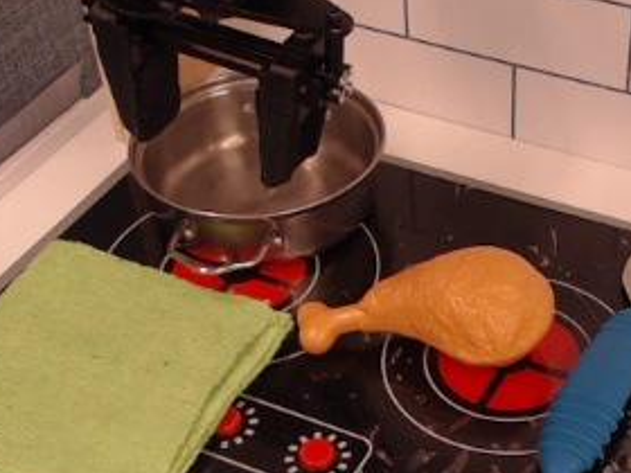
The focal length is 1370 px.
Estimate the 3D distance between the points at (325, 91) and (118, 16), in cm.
7.7
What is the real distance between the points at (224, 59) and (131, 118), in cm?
4.8
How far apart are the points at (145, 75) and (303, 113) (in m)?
0.07
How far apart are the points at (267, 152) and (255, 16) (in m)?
0.05
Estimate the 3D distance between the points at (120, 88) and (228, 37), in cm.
4.7
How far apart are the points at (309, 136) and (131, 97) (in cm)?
6.4
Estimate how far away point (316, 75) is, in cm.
45.7
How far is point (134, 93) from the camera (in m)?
0.49
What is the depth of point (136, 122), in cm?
49.5
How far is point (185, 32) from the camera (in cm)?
46.9
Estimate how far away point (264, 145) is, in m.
0.47
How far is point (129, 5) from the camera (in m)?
0.47
